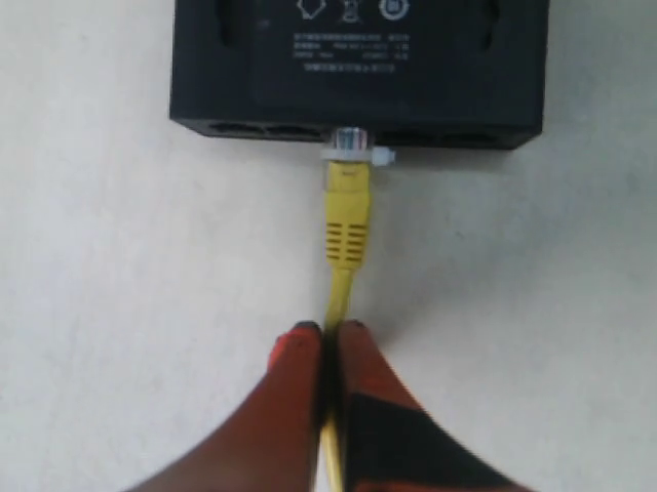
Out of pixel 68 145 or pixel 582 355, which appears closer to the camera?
pixel 582 355

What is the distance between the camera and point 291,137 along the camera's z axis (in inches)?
5.09

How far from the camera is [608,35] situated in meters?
0.127

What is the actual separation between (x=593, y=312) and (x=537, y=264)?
17 mm

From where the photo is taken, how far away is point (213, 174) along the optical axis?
0.462 feet

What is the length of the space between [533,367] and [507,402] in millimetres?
11

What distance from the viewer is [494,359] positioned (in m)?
0.129

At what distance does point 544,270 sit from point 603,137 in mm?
36

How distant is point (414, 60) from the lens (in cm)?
10.4

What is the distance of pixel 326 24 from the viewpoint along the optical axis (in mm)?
106

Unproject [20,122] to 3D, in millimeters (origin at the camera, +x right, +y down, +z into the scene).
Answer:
(-91, -30, 151)

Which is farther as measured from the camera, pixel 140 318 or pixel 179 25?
pixel 140 318

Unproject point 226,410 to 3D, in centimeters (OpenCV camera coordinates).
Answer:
(-2.7, 5.1, 13.8)

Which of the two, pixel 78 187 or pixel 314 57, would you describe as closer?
pixel 314 57

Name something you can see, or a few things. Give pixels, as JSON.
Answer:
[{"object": "yellow ethernet cable", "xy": [346, 219]}]

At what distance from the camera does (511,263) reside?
0.423ft

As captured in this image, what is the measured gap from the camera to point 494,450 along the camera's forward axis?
128mm

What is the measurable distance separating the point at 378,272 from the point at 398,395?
52mm
